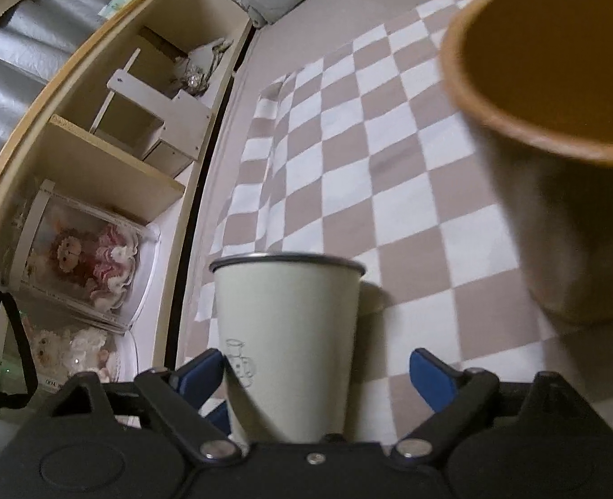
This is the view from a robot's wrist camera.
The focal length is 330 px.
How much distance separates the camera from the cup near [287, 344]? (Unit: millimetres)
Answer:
122
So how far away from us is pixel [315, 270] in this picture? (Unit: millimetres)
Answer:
125
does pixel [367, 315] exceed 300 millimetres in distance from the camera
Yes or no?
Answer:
no
